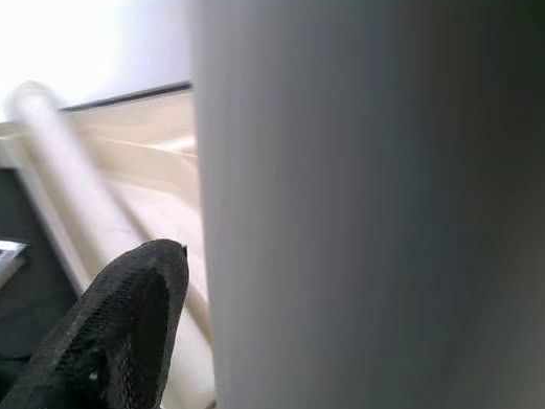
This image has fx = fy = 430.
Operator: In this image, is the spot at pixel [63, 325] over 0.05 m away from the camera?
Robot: Yes
